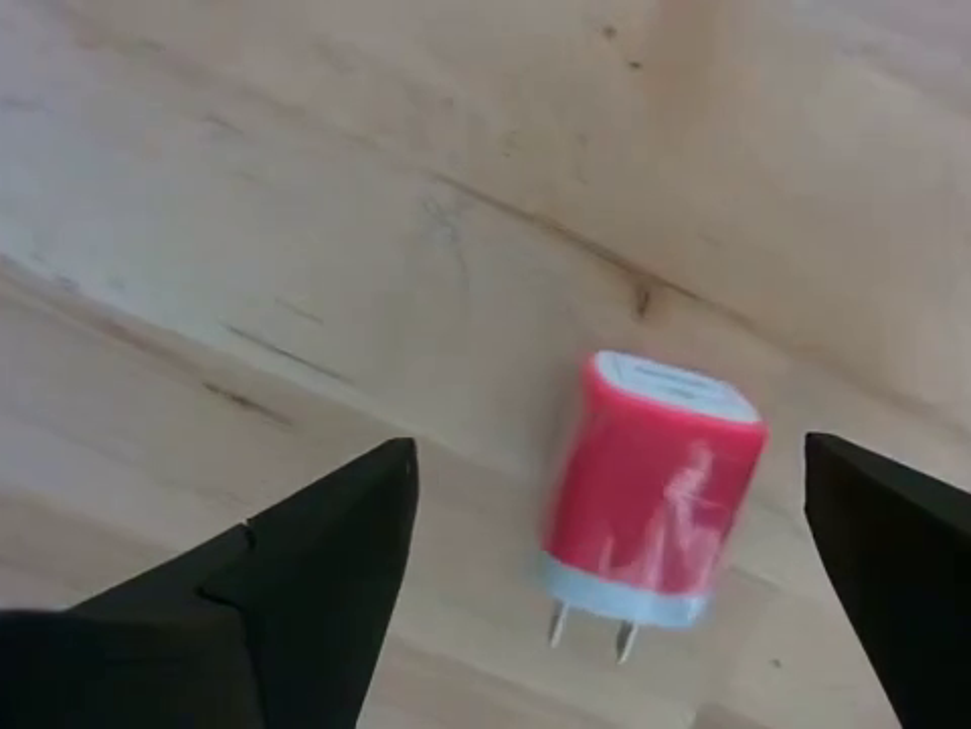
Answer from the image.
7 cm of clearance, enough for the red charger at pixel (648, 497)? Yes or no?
yes
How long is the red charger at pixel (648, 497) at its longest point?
4.3 cm
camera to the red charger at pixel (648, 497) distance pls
10.3 cm
